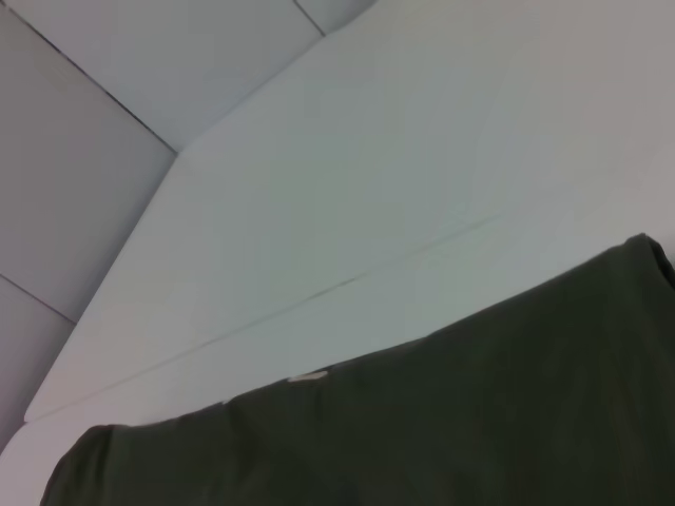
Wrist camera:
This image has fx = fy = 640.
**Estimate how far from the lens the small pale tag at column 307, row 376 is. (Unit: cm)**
42.4 cm.

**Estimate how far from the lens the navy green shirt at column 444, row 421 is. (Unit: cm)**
31.5 cm.

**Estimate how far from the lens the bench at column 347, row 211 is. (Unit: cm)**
54.1 cm.

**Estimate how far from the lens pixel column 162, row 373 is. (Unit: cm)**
60.0 cm.

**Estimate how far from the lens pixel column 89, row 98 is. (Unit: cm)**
109.5 cm.

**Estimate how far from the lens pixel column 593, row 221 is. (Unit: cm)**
33.0 cm.

